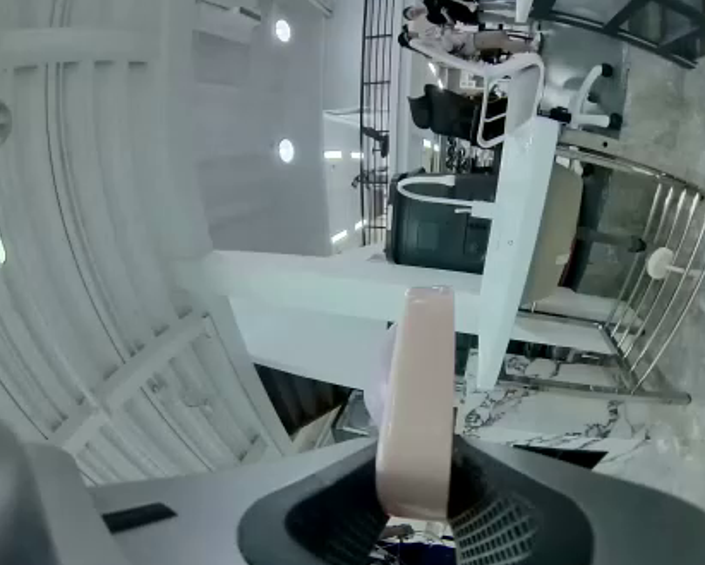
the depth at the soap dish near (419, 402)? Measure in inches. 3 in.
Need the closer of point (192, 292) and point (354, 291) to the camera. Point (354, 291).
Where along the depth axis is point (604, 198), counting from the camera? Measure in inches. 30 in.
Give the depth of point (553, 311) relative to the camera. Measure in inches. 35 in.
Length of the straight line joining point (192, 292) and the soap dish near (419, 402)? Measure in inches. 93 in.
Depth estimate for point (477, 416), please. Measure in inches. 32 in.
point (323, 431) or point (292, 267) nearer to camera Point (292, 267).
